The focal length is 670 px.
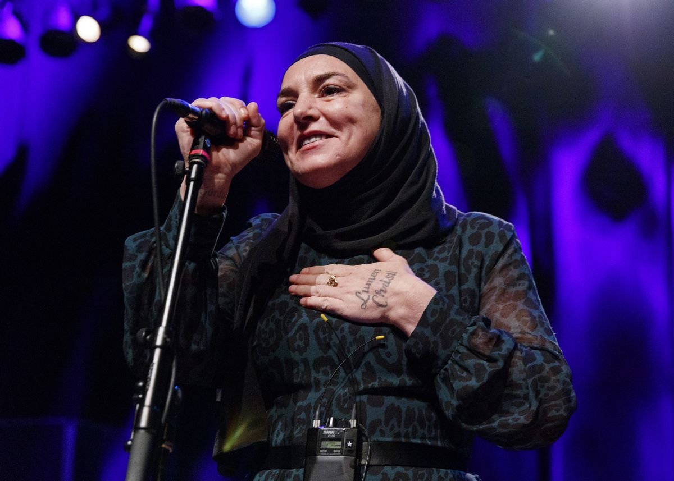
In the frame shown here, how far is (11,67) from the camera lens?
120 inches

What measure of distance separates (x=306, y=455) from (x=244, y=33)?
2.31 meters

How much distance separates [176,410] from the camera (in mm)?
1183

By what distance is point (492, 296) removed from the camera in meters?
1.58

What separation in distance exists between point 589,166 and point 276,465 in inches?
73.7

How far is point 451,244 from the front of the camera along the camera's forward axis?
1.68m

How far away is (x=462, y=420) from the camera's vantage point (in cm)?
139

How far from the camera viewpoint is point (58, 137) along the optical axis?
2.99 meters

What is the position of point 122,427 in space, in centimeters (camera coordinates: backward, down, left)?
(-273, 76, 88)

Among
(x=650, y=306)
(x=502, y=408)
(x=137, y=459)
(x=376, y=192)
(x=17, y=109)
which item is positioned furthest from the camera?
(x=17, y=109)

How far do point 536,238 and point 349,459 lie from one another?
160cm

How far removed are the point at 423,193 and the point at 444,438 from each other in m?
0.62

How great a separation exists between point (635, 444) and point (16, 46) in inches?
121

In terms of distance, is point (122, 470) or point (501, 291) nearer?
point (501, 291)

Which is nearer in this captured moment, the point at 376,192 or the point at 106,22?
the point at 376,192

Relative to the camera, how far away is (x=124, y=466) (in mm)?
2771

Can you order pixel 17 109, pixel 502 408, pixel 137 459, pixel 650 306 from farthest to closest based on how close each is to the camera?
pixel 17 109, pixel 650 306, pixel 502 408, pixel 137 459

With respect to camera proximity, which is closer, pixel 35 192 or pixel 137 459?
pixel 137 459

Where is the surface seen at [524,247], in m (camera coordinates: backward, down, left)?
(-2.69, 0.03, -0.76)

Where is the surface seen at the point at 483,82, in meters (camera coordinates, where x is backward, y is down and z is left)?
(-2.94, -0.70, -0.65)

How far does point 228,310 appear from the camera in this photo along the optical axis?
179cm

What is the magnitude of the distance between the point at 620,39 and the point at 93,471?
2.81 metres

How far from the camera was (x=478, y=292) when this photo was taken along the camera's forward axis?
1.61 m
